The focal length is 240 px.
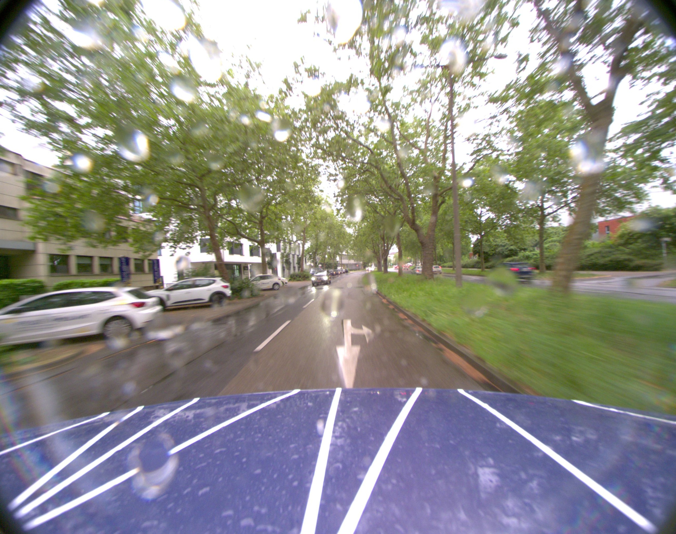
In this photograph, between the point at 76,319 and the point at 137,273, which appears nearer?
the point at 76,319

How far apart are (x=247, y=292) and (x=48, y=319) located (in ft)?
31.1

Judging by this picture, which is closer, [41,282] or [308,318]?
[308,318]

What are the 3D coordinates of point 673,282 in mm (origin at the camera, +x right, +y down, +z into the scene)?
(18811, 705, 13359)

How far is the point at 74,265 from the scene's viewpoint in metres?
16.8

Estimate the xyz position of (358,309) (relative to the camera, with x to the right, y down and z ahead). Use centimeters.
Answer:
(78, 159, 958)

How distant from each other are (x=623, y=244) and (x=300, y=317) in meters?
34.7

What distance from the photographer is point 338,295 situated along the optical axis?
586 inches

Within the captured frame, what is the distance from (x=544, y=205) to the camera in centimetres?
2195

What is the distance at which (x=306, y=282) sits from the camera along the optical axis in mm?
31589

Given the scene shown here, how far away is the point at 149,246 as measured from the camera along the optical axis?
1393 centimetres

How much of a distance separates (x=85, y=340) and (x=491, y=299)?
11701 millimetres

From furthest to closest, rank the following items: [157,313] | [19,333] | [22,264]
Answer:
[22,264] → [157,313] → [19,333]

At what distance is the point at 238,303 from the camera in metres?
13.8

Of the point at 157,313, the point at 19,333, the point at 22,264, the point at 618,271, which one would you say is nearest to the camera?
the point at 19,333

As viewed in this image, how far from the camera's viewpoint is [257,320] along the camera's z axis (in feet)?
28.4

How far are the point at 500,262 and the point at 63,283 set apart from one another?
50242mm

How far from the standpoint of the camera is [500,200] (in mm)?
21456

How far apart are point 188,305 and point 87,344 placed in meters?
4.65

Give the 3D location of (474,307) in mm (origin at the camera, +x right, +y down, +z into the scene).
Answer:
(3879, 1094, 6830)

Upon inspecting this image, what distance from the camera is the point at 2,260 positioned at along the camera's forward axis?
15056mm

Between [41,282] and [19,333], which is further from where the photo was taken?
[41,282]

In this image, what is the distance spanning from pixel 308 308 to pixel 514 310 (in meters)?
7.49
